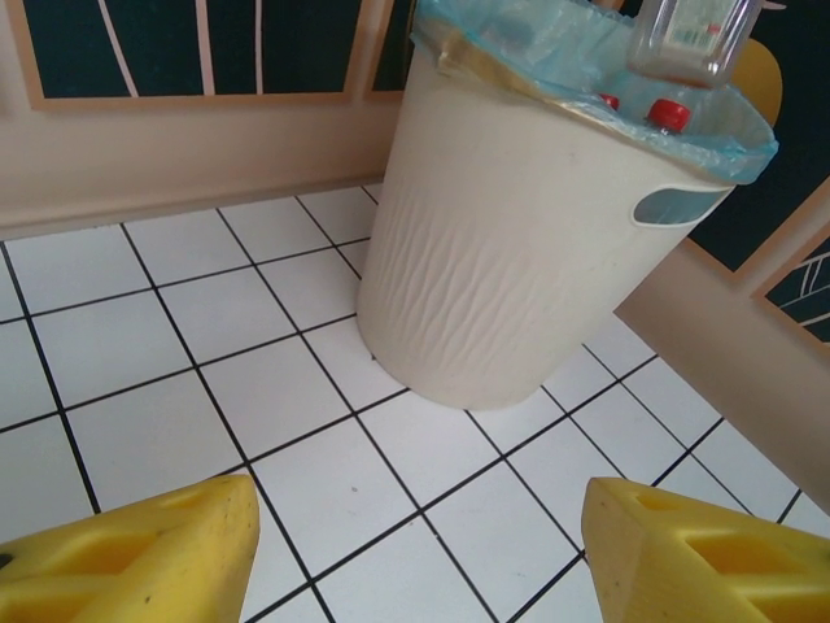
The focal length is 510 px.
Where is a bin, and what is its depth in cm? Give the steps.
Pixel: (506, 260)
Edges: (385, 177), (685, 237)
Apparent size = √((685 - 385)² + (237 - 177)²) = 306 px
True size ≈ 21.5 cm
Depth = focal length · true size / apparent size = 510 · 21.5 / 306 = 35.8 cm
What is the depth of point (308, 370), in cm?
46.7
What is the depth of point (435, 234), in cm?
37.1
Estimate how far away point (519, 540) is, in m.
0.416
